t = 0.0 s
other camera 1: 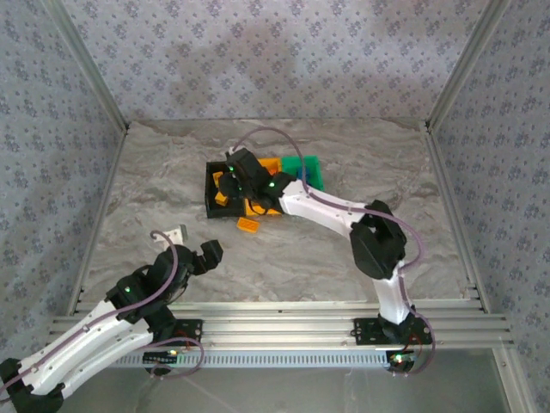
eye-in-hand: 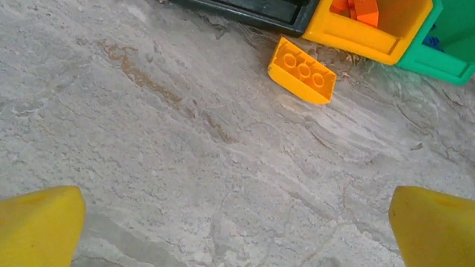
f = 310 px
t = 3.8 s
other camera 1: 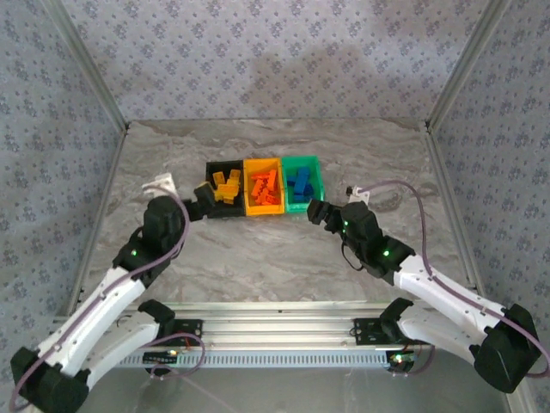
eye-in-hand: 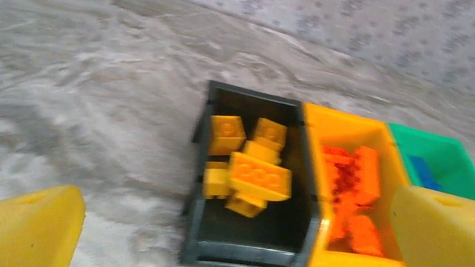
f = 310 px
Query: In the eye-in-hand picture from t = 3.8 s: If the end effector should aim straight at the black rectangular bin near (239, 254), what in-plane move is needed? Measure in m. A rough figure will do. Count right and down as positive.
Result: +0.00, +0.18
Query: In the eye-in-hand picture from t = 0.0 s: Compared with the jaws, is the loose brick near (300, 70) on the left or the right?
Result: right
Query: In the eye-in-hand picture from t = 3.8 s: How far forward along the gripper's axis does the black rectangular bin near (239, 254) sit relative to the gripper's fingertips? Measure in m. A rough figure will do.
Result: 0.12
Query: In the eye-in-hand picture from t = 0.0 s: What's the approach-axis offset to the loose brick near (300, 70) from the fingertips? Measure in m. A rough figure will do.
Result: 0.19
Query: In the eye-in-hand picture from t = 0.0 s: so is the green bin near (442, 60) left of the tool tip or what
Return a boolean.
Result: false
